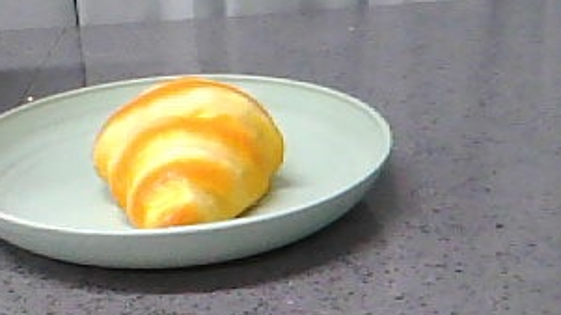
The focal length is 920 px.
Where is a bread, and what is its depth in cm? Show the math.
Pixel: (191, 151)
Opposite edges: (117, 202), (261, 106)
Apparent size = √((261 - 117)² + (202 - 106)²) = 173 px
Real size ≈ 7.5 cm
Depth = focal length × real size / apparent size = 920 × 7.5 / 173 = 39.9 cm
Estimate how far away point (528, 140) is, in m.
0.454
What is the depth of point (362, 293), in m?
0.331
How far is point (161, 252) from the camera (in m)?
0.332
